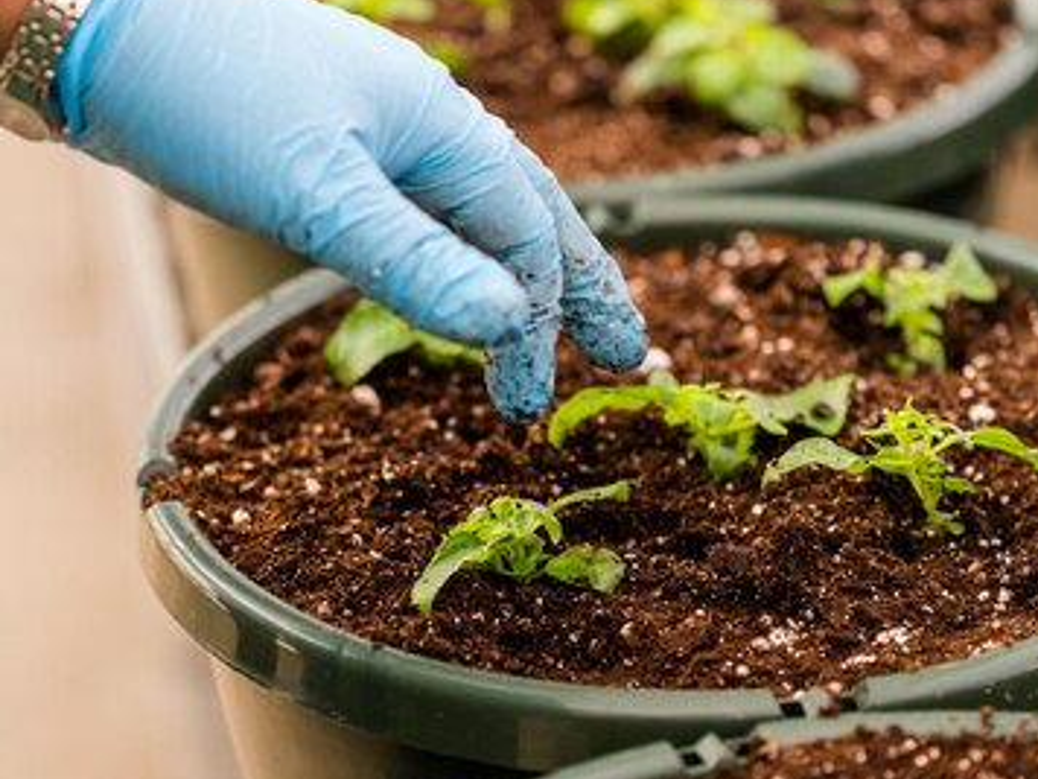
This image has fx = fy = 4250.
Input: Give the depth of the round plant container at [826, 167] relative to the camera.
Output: 4.6 feet or so.
